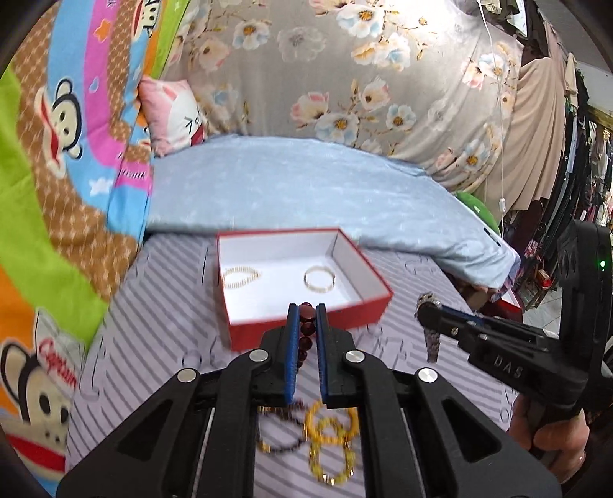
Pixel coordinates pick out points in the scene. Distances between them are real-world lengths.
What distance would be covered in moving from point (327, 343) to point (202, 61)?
4.058 ft

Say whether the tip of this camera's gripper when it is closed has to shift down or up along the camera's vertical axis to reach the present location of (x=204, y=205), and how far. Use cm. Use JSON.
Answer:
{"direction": "up", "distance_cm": 13.0}

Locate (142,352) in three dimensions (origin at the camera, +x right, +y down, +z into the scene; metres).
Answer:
(-0.211, 0.133, 0.228)

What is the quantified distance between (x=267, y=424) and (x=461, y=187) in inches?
56.87

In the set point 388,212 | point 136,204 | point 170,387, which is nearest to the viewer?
point 170,387

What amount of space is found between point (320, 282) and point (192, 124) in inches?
34.69

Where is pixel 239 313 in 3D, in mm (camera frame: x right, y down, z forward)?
(-96, 93, 322)

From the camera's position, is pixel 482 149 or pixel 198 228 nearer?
pixel 198 228

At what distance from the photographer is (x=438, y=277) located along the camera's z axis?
19.20 inches

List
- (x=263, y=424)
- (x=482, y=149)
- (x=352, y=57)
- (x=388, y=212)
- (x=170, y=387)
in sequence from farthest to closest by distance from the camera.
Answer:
1. (x=482, y=149)
2. (x=352, y=57)
3. (x=388, y=212)
4. (x=263, y=424)
5. (x=170, y=387)

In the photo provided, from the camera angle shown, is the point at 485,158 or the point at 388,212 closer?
the point at 388,212

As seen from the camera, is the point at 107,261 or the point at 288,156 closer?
the point at 107,261

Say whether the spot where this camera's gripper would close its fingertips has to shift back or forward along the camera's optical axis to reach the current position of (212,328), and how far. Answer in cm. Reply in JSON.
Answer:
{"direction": "forward", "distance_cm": 15.9}

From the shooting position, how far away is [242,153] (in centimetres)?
86.9

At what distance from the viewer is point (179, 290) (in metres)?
0.329

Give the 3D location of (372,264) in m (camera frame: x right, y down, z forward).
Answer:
(0.138, 0.032, 0.477)

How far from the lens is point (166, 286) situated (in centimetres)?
32.7

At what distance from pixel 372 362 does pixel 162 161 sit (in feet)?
2.914

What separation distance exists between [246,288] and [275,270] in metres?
0.068

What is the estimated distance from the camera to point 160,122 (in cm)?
66.7

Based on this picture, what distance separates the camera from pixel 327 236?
0.449 m

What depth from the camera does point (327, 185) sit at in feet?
2.353

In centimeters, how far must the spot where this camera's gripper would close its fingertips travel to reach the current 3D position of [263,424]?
17.9

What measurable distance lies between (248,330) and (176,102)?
91.9 cm

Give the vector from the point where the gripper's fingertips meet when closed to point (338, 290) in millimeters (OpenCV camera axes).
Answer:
(56, 37, 268)

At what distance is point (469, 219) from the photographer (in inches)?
33.05

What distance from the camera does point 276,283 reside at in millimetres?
388
